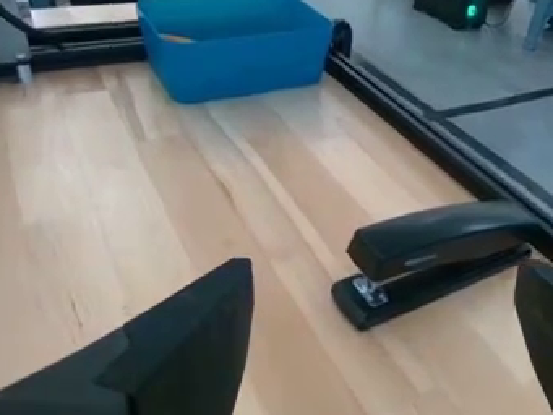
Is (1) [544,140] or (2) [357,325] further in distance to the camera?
(1) [544,140]

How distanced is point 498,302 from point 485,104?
232.8 cm

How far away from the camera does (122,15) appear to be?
0.677 meters

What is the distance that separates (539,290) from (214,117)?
45.7cm

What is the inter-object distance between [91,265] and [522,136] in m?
2.242

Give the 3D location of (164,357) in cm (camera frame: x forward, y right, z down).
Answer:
(6.8, -1.4, 1.9)

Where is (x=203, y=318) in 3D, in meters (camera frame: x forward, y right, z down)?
(0.079, -0.010, 0.016)

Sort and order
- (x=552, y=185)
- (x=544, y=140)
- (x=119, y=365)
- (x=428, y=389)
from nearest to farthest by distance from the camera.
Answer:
1. (x=119, y=365)
2. (x=428, y=389)
3. (x=552, y=185)
4. (x=544, y=140)

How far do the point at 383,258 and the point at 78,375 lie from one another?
0.255 m

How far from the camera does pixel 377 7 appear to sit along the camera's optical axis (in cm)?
342.7

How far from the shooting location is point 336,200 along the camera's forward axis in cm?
42.9

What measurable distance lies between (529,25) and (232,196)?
11.178 feet

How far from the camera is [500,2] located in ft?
11.572

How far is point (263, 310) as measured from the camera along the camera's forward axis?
338mm

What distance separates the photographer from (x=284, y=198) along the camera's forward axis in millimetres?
428

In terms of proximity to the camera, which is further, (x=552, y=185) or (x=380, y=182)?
(x=552, y=185)

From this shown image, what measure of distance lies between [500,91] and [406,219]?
2549 mm

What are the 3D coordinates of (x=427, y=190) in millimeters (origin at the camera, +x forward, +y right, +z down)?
(443, 132, -15)

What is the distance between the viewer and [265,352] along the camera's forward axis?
0.313m

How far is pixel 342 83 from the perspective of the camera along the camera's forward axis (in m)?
0.594

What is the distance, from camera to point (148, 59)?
2.008ft

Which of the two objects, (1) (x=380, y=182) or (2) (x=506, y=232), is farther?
(1) (x=380, y=182)

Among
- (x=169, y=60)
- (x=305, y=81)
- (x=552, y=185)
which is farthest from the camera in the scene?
(x=552, y=185)
